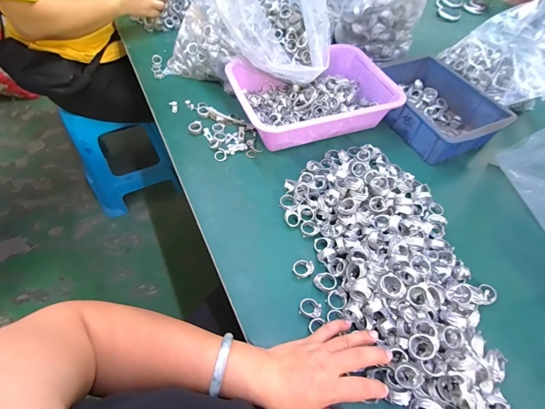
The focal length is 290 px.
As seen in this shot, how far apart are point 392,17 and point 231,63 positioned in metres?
0.353

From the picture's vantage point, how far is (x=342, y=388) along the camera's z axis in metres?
0.297

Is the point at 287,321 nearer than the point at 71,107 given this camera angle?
Yes

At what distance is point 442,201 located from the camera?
20.36 inches

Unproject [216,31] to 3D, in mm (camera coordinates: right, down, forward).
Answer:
(-110, -339, 573)

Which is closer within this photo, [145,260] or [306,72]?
[306,72]

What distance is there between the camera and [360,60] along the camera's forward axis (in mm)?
623

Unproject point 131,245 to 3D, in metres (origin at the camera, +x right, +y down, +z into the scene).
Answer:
(-0.576, 0.166, 1.195)

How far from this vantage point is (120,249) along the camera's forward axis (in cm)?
118.3

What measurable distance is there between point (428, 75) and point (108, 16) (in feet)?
2.483

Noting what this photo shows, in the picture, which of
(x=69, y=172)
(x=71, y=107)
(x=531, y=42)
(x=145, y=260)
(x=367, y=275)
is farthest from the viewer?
(x=69, y=172)

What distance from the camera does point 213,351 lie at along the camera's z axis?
30.6 centimetres

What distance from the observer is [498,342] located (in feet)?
1.247

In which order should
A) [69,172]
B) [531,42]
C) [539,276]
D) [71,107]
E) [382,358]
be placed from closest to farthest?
1. [382,358]
2. [539,276]
3. [531,42]
4. [71,107]
5. [69,172]

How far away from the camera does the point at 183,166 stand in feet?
1.686

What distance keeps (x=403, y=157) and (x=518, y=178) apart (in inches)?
7.79

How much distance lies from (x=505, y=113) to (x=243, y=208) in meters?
0.517

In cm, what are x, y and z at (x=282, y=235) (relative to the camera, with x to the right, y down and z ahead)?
(1.5, 4.8, 45.5)

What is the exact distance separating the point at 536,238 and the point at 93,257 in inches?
52.68

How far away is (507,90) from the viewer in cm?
58.9

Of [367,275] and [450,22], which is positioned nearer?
[367,275]

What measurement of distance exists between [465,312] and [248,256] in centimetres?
29.7

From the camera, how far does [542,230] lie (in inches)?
18.88
